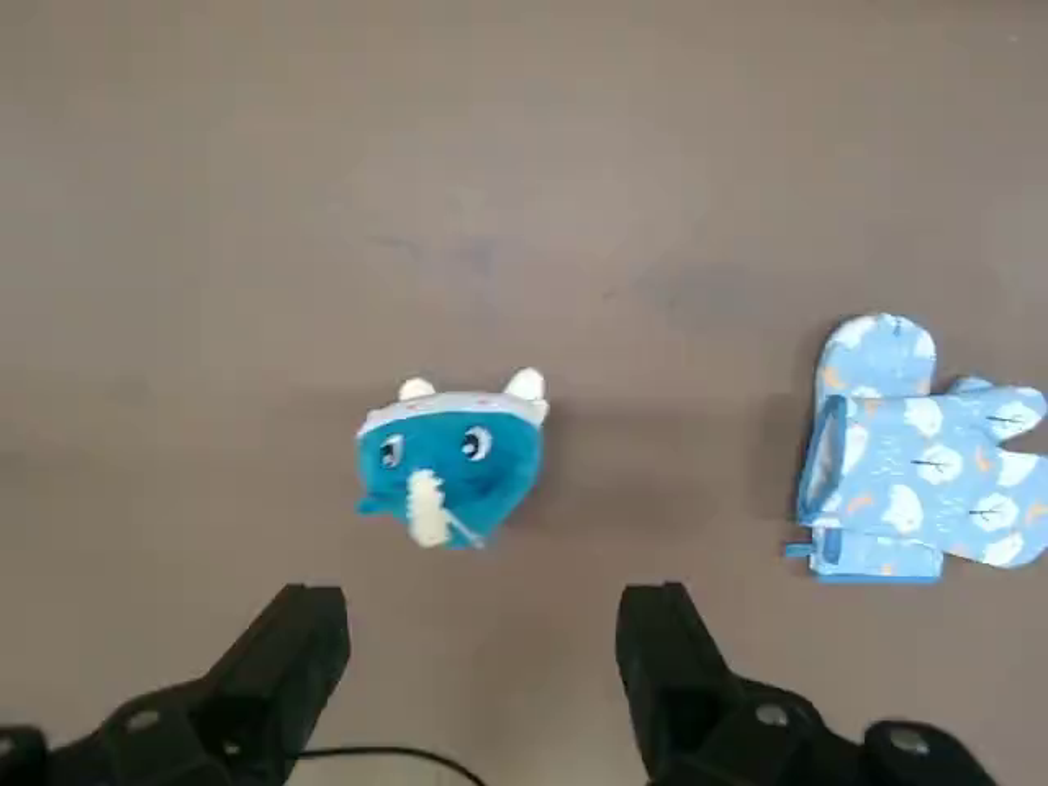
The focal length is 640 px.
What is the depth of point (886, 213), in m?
0.58
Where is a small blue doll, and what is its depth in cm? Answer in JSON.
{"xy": [449, 459], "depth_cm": 43.7}
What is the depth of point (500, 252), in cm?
58.8
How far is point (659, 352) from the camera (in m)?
0.60
